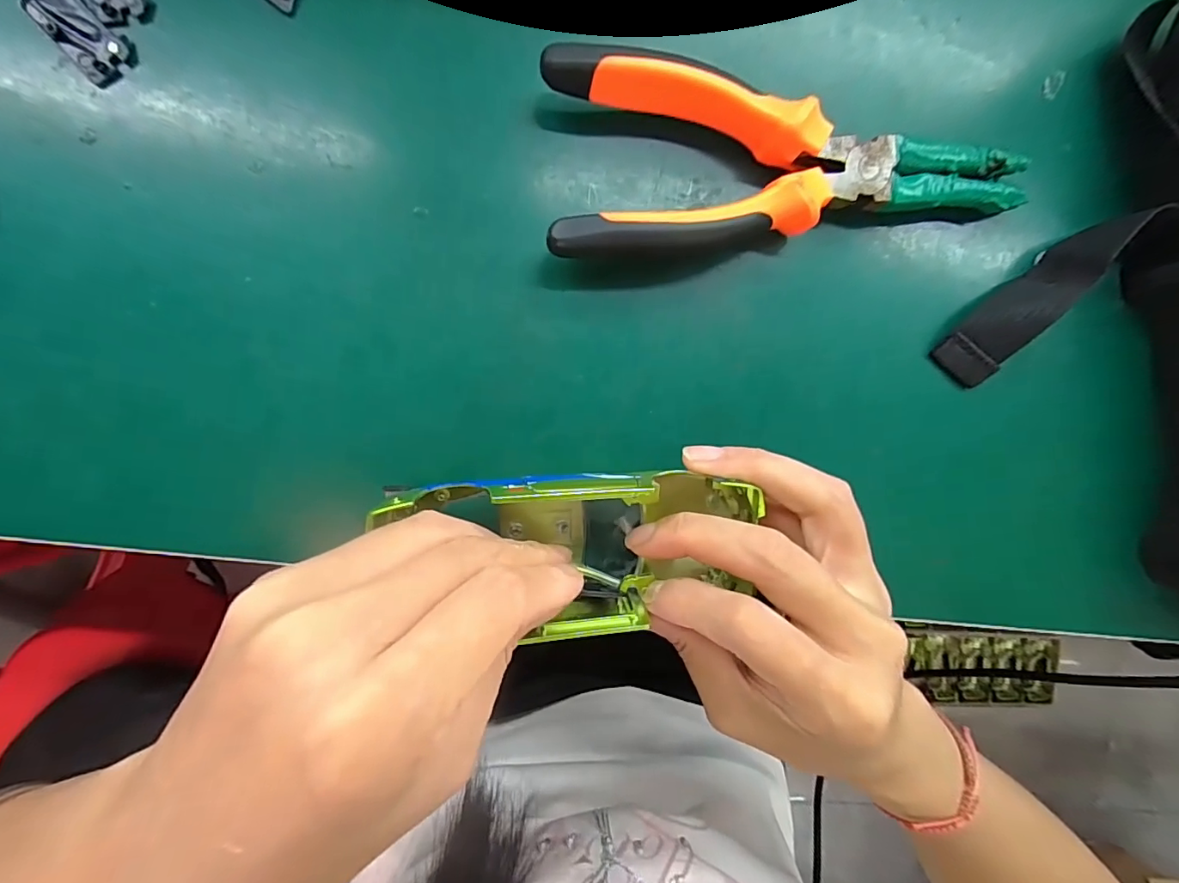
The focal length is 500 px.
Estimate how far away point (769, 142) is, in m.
0.18
